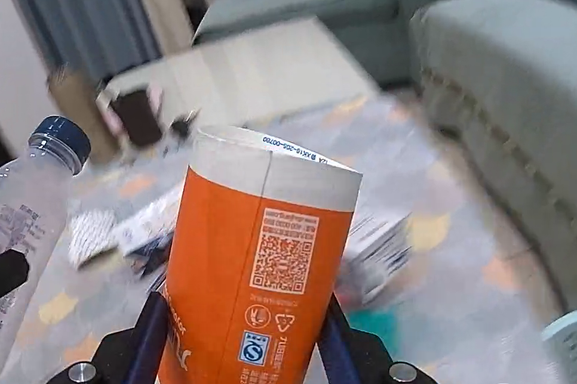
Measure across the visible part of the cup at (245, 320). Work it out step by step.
Actual span ≈ 4.7 cm
Endpoints: (167, 300), (318, 339)
Apparent span = √((318 - 167)² + (339 - 300)²) = 156 px
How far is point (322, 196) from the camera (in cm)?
9.4
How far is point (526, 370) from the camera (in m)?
0.182
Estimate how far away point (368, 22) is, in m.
1.099
